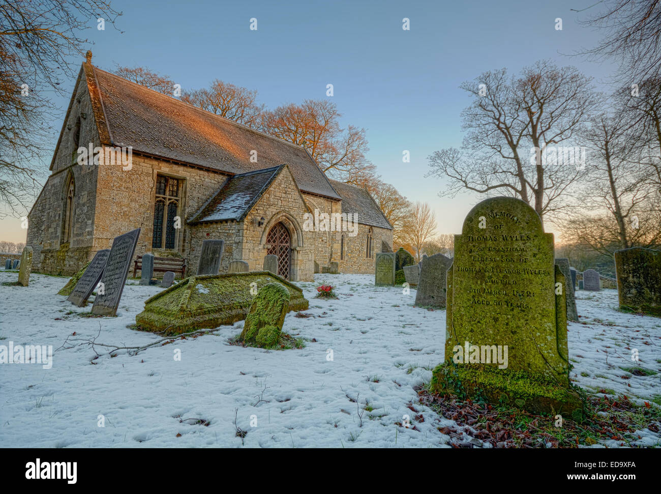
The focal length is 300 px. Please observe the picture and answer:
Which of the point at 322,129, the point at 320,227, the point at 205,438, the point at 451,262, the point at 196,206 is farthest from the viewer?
the point at 322,129

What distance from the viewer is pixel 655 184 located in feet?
42.2

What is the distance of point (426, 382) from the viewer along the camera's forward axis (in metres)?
3.13

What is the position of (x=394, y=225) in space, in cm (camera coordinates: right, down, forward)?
(790, -262, 3706)

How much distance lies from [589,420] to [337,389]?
2.05 metres

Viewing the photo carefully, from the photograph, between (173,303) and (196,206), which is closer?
(173,303)

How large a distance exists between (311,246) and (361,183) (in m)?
18.7

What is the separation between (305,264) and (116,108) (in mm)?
10695

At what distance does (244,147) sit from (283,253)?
26.2 feet

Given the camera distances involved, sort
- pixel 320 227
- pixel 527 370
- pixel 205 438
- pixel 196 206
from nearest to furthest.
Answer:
pixel 205 438, pixel 527 370, pixel 196 206, pixel 320 227

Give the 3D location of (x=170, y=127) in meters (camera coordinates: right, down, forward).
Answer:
(-7.83, -5.83, 14.73)

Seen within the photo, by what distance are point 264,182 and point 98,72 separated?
9712mm

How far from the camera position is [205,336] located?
4500mm

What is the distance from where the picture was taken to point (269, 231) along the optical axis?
13.5 metres

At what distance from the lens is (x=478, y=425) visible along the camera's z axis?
7.75 feet

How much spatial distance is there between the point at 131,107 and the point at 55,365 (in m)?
14.6

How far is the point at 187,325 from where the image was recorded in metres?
4.57

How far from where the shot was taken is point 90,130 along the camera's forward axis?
496 inches

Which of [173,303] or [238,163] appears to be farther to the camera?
[238,163]

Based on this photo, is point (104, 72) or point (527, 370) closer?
point (527, 370)

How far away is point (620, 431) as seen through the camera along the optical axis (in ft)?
7.48

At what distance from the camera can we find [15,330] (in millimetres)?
4363

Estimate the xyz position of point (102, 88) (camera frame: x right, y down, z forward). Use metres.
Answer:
(-10.20, -7.09, 13.52)
